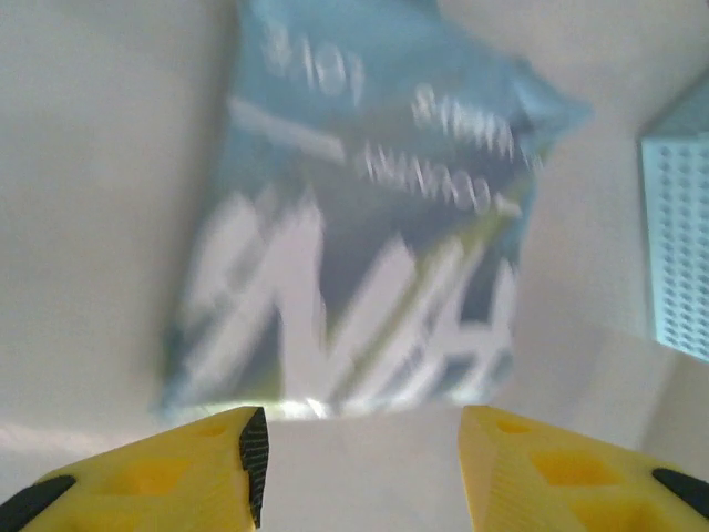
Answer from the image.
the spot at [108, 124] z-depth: 0.168 m
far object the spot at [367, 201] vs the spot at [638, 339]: the spot at [638, 339]
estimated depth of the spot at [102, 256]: 0.177 m
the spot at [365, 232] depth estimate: 0.210 m
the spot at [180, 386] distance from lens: 0.191 m
